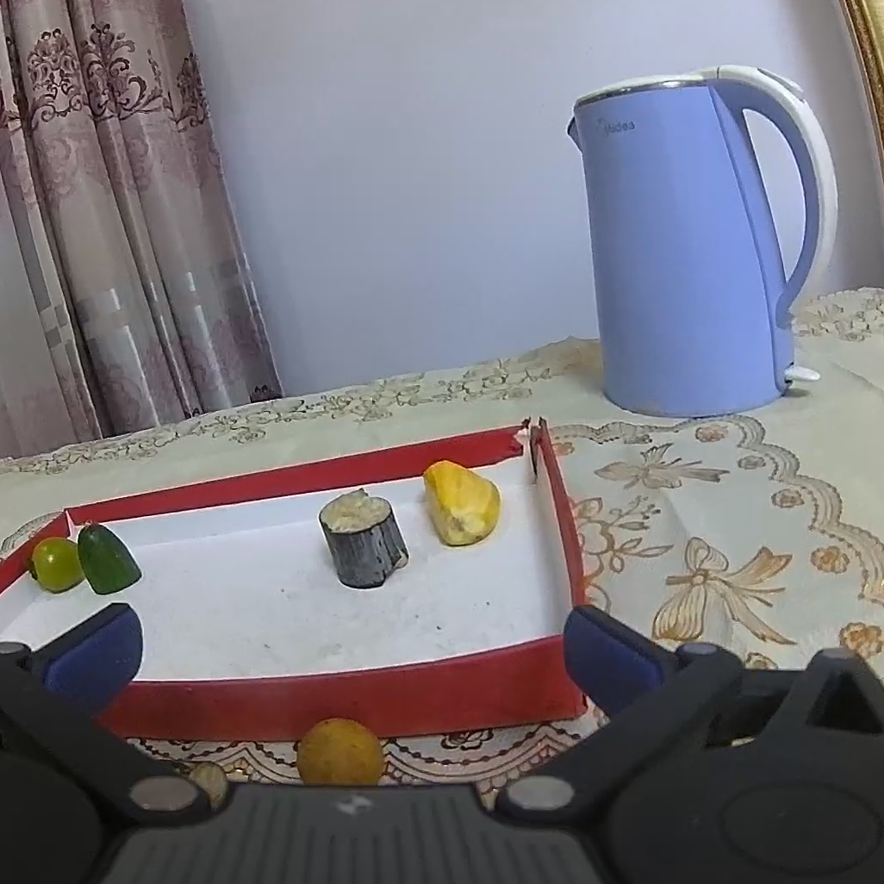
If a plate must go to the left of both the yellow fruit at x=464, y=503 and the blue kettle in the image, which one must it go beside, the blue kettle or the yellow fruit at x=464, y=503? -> the yellow fruit
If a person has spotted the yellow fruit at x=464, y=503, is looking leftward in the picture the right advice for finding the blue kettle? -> no
